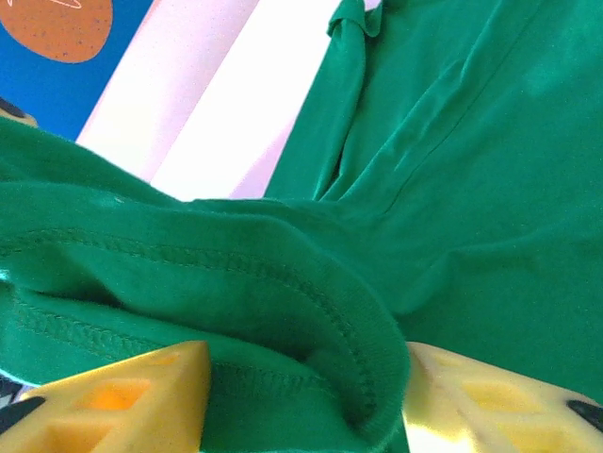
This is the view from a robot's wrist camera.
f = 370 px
camera to the green cloth at (x=430, y=212) distance pls
=> The depth is 9.6in.
How much lateral travel brings the tool tip in line with the green cloth at (x=430, y=212)?
=> Close to 3.3in to the right.
